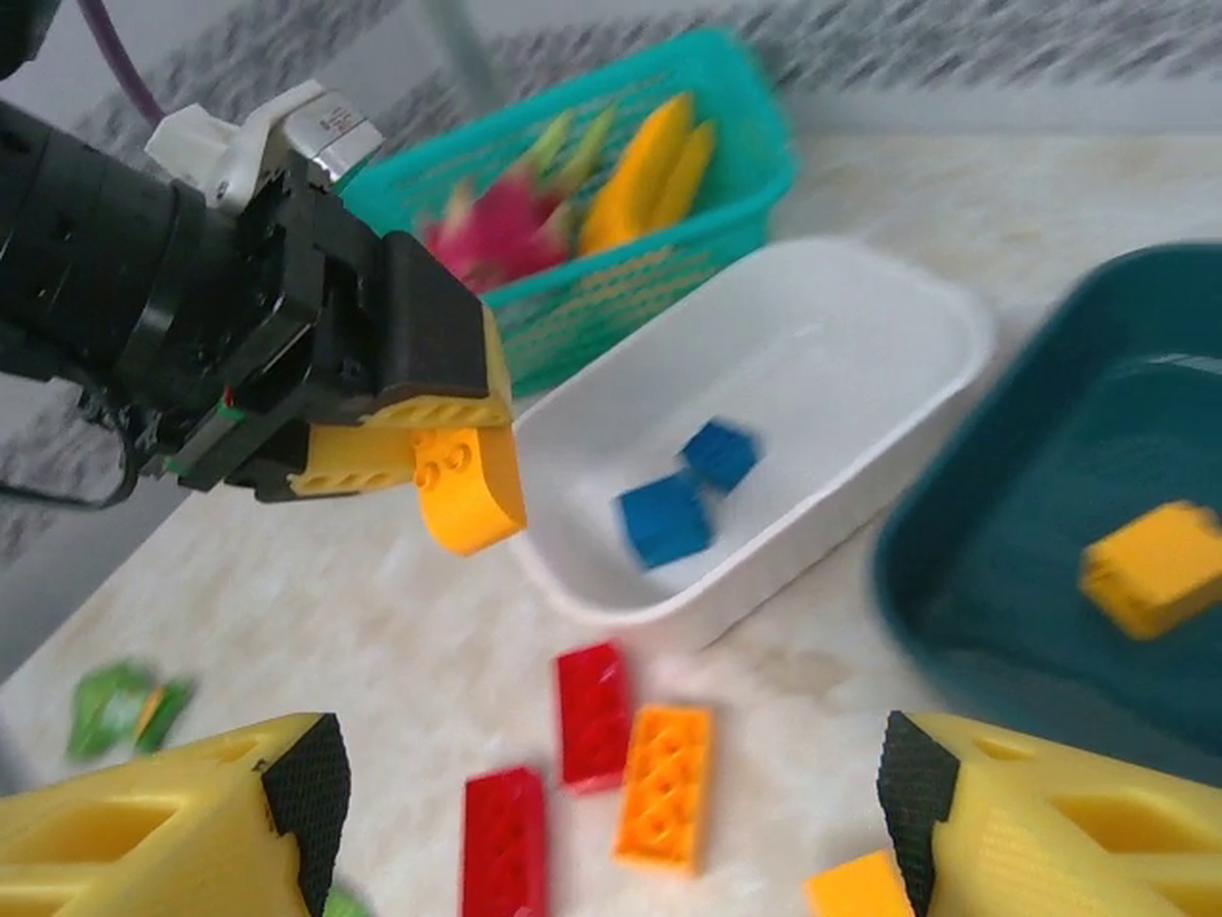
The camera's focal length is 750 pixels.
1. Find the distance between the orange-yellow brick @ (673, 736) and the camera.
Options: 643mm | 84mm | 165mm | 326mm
326mm
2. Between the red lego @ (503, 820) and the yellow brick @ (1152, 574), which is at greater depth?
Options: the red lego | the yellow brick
the red lego
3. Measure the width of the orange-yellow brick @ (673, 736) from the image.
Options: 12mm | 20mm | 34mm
34mm
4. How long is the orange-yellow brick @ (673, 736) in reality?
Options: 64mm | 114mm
64mm
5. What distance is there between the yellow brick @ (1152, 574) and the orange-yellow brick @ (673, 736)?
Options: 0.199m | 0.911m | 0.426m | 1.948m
0.199m
